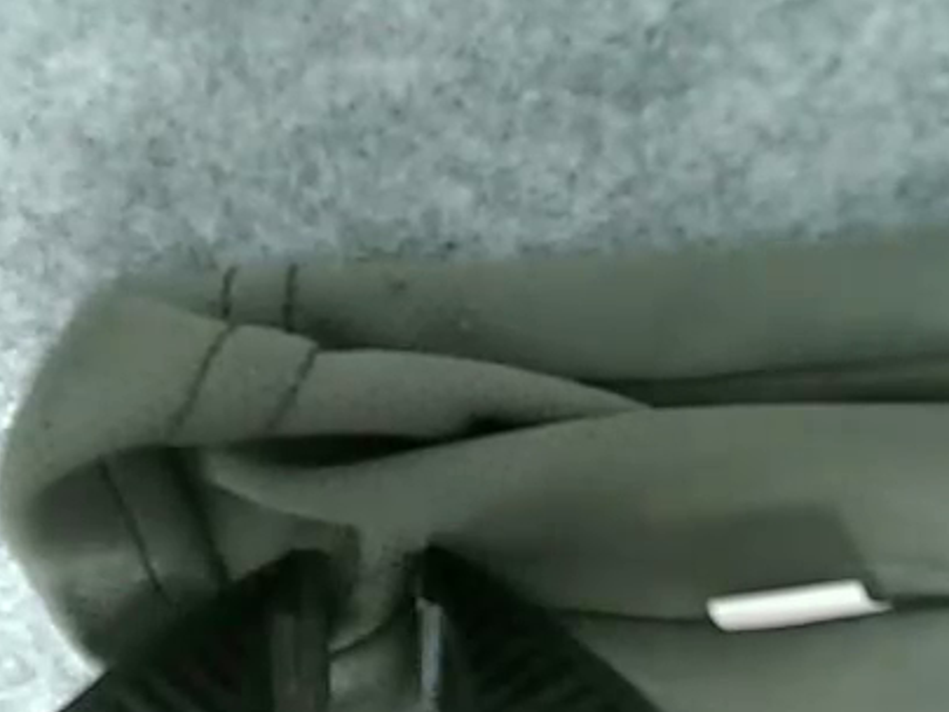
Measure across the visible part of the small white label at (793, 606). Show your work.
Physical size ≈ 1.8 cm
Edge pixels: (710, 618), (870, 595)
Size in pixels = √((870 − 710)² + (618 − 595)²) = 162 px
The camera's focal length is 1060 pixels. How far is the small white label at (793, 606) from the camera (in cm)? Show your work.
Distance from the camera = focal length × physical size ÷ size in pixels = 1060 × 1.8 ÷ 162 = 11.8 cm
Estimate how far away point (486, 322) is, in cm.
11.8
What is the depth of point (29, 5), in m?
0.112
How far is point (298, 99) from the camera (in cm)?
11.8
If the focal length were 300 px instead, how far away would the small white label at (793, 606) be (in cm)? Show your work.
Distance from the camera = focal length × physical size ÷ size in pixels = 300 × 1.8 ÷ 162 = 3.3 cm
